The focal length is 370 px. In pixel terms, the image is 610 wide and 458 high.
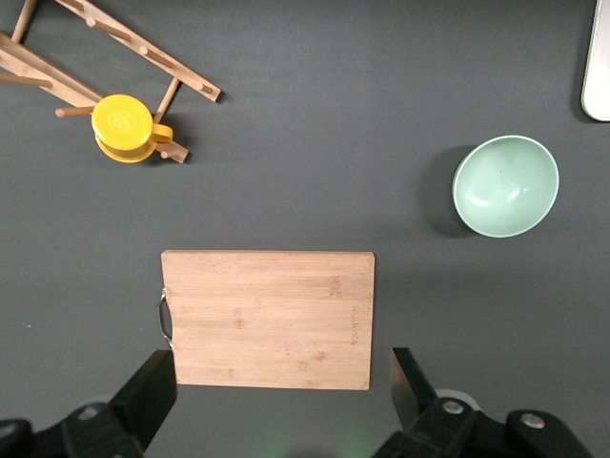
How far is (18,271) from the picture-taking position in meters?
0.611

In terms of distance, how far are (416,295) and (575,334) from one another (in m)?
0.262

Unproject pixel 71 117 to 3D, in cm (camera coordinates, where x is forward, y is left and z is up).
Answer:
(54.3, 35.2, 17.1)

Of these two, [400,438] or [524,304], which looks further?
[524,304]

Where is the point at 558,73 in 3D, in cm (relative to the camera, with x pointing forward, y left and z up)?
(49.3, -33.7, 21.4)

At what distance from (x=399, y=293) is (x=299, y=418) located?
291 millimetres

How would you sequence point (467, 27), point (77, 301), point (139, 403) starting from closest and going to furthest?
1. point (139, 403)
2. point (467, 27)
3. point (77, 301)

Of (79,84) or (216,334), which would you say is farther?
(216,334)

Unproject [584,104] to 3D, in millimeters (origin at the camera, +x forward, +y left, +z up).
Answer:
(495, -374, 174)

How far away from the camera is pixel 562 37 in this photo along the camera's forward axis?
18.98 inches

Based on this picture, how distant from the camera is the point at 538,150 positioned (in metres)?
0.471

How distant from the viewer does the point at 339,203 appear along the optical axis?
21.76 inches

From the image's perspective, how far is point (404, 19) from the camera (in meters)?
0.487

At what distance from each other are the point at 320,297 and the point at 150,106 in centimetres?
38.0

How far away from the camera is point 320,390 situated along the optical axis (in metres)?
0.634

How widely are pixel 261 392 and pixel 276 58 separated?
1.763 ft

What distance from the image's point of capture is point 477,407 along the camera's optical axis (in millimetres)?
626

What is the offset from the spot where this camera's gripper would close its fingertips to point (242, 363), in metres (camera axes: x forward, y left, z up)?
(0.453, 0.099, -0.155)

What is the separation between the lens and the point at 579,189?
528mm

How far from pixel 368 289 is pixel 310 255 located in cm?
10.5

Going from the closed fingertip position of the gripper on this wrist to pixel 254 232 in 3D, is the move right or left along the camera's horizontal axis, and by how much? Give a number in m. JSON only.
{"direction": "left", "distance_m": 0.073}

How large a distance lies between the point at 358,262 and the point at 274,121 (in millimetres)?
242

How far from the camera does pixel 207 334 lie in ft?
1.994

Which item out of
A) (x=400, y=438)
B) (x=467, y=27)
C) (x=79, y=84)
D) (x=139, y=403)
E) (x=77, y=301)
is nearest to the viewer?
(x=400, y=438)

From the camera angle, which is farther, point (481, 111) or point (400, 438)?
point (481, 111)

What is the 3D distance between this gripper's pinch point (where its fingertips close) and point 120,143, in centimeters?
38.9

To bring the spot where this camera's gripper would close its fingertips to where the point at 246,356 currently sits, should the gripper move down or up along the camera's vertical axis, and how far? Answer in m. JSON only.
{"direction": "down", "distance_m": 0.143}
